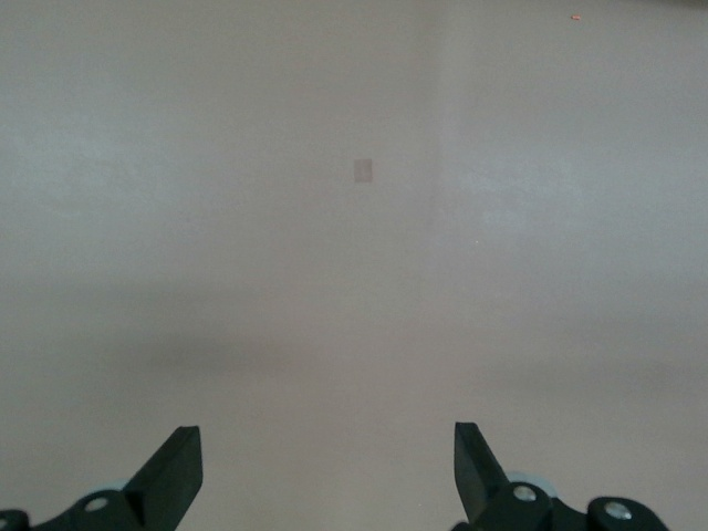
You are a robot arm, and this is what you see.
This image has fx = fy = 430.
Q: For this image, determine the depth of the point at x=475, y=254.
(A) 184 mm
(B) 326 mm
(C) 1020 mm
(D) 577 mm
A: (D)
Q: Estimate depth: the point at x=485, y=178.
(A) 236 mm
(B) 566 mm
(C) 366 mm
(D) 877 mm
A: (B)
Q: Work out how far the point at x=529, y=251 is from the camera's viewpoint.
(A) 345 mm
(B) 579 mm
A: (B)
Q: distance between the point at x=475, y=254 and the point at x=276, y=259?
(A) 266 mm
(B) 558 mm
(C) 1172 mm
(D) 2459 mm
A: (A)
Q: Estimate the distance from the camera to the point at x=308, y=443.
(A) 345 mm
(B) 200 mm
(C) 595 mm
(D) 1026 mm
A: (C)
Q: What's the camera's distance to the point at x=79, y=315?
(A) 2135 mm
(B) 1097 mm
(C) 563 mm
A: (C)
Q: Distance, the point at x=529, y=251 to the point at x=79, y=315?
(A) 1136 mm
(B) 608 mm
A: (B)
